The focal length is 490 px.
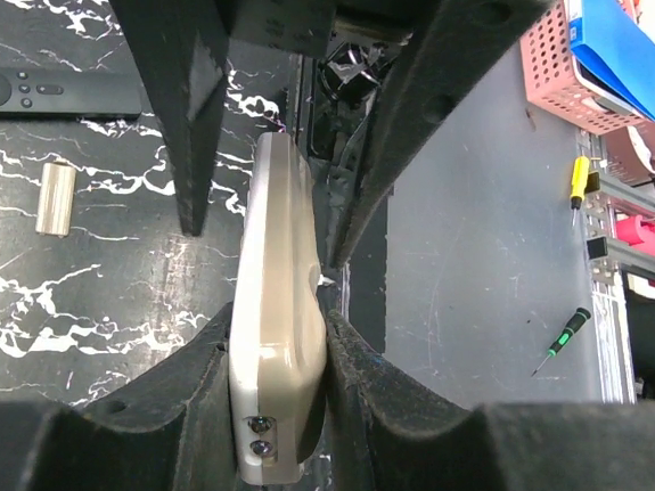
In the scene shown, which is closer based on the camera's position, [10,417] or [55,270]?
[10,417]

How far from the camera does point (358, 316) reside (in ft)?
1.66

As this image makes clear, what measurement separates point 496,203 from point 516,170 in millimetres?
80

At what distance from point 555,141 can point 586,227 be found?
0.14 meters

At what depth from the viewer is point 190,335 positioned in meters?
0.41

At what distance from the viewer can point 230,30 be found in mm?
178

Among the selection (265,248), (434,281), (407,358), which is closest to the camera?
(265,248)

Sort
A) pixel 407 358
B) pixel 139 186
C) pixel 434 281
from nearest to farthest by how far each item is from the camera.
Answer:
pixel 139 186
pixel 407 358
pixel 434 281

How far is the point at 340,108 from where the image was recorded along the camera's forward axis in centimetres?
55.0

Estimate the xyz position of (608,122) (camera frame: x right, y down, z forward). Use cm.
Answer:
(44.9, -19.7, 82.3)

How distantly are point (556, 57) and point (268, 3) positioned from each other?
704mm

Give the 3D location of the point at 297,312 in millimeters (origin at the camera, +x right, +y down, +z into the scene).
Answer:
(-7, 15, 108)

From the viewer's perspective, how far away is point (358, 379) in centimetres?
9.0

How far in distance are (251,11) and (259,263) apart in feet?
0.30

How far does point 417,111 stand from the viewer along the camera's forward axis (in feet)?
0.46

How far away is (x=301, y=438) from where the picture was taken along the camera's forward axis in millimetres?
107

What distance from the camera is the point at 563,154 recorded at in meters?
0.80

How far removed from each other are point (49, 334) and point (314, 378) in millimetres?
322

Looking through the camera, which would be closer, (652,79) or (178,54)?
(178,54)

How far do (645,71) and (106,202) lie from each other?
82.3 cm

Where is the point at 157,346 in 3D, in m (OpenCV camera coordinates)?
(-0.139, 0.083, 0.391)

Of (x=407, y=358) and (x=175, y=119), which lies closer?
(x=175, y=119)

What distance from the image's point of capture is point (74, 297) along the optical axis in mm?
366
